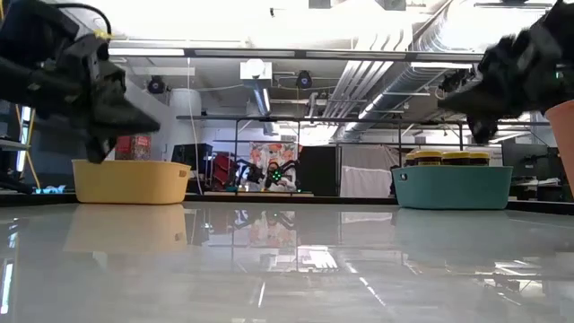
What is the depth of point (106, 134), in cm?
38.9
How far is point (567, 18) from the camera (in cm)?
37.7
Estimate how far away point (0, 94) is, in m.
0.360
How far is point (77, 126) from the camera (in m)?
0.383
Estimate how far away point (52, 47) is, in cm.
38.2
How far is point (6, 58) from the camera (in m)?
0.360
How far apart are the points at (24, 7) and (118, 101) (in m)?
0.149
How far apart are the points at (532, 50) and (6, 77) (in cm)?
61.6
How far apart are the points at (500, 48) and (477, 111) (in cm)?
9.6
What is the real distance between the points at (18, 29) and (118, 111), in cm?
14.8
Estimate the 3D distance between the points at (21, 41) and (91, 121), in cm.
11.8
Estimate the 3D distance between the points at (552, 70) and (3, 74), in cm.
67.5
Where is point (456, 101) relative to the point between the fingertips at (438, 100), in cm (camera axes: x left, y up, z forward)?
-1.6, -0.4, -1.6
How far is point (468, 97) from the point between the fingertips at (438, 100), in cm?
3.6
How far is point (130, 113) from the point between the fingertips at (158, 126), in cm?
3.8
